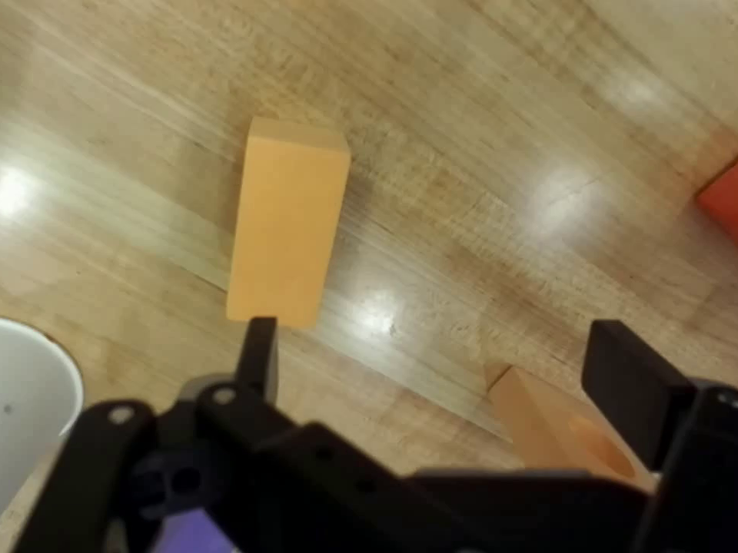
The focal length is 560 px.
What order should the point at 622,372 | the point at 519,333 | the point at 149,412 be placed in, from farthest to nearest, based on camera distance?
the point at 519,333
the point at 622,372
the point at 149,412

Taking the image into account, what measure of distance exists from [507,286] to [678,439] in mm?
187

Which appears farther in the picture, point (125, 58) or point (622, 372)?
point (125, 58)

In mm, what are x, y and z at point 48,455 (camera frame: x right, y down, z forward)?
(-171, 95, 289)

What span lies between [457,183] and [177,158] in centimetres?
12.1

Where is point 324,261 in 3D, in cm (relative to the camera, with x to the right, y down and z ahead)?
(-1.7, -0.6, 21.3)

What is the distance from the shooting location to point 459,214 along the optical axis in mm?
261

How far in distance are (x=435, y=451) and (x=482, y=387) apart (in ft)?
0.159

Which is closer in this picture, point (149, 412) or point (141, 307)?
point (149, 412)

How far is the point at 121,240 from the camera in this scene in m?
0.236

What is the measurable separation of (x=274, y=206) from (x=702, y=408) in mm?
139

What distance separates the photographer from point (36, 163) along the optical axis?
216mm

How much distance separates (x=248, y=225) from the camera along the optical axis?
0.201 meters

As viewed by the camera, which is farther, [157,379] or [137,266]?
[157,379]

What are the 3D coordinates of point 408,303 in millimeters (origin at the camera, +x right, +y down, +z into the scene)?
(19, 13, 277)

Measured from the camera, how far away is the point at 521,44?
23.2 cm

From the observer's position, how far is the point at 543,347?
0.997ft

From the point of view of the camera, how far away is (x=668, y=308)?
302 mm

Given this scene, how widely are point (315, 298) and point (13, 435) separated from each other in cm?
13.7

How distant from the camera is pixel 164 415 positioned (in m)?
0.113

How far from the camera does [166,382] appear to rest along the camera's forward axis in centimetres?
27.4

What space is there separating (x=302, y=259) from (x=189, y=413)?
106mm

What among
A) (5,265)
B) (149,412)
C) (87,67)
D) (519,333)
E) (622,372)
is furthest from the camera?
(519,333)
